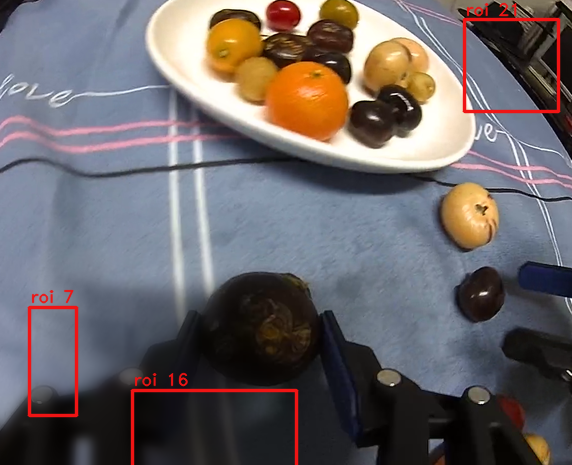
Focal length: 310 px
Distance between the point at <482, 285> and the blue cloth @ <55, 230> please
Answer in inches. 8.8 inches
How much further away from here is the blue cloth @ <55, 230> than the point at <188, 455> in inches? 0.9 inches
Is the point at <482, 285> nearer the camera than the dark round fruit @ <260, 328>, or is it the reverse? the dark round fruit @ <260, 328>
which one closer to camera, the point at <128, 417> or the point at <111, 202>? the point at <128, 417>
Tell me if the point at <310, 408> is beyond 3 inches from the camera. yes
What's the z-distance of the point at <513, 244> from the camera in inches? 7.8 inches
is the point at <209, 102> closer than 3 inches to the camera no
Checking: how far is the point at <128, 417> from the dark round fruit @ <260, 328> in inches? 2.2 inches
